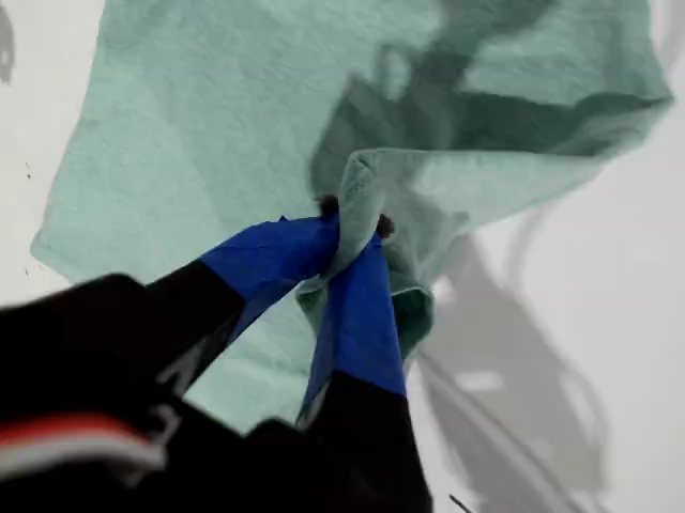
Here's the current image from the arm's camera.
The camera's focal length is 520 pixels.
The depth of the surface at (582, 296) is 0.22 m.
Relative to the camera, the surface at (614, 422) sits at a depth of 0.23 m.
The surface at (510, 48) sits 0.19 m from the camera.
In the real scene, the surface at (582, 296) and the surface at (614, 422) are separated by 0.06 m, point to point.
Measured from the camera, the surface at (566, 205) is 0.21 m away.
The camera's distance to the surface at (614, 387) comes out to 0.22 m.
